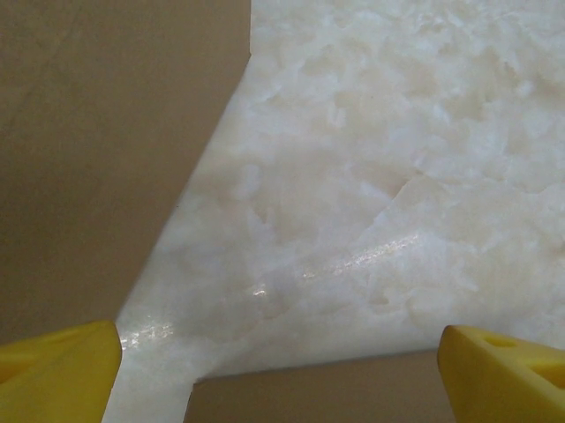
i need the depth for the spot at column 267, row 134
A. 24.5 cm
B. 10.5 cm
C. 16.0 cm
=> A
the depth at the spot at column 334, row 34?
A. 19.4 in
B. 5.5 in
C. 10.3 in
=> C
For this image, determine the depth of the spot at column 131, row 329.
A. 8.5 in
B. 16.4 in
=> A
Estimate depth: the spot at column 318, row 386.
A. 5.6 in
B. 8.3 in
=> B
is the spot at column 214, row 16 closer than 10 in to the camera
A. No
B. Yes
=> B
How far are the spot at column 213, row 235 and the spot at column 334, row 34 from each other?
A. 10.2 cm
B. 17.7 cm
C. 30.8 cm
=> B
